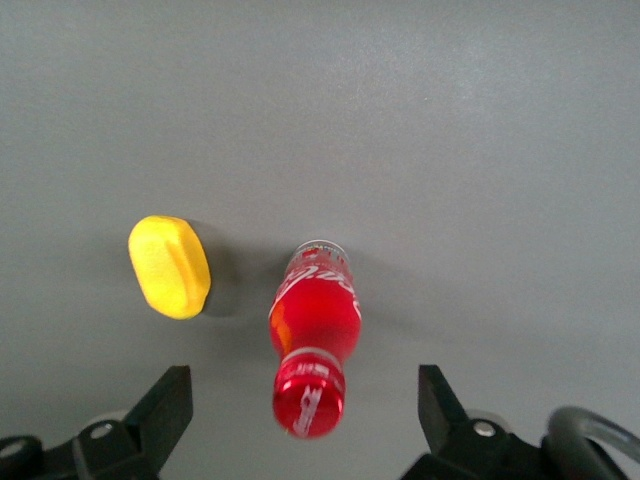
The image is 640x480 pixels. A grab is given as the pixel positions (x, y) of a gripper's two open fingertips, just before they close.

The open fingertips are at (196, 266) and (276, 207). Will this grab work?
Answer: No

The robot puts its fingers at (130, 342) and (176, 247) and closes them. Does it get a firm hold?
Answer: No

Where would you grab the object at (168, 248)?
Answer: [[140, 292], [220, 239]]

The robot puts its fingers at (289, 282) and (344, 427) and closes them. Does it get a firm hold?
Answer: Yes

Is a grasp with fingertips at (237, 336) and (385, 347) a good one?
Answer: Yes

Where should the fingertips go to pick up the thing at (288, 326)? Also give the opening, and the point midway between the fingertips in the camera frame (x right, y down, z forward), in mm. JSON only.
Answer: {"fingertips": [[251, 349], [370, 351]], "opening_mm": 48, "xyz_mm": [-6, 45, 156]}

